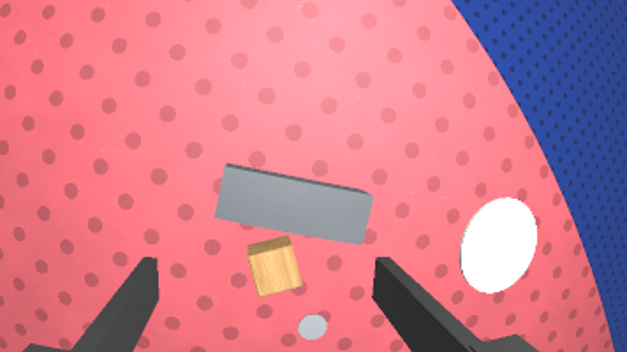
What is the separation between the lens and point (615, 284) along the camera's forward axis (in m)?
1.24

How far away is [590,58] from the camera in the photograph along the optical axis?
3.685 ft

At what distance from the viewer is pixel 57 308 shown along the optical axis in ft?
0.92

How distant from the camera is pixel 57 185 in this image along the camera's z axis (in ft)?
0.89

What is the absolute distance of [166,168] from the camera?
285mm

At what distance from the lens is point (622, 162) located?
1.19 m

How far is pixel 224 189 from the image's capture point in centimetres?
25.9
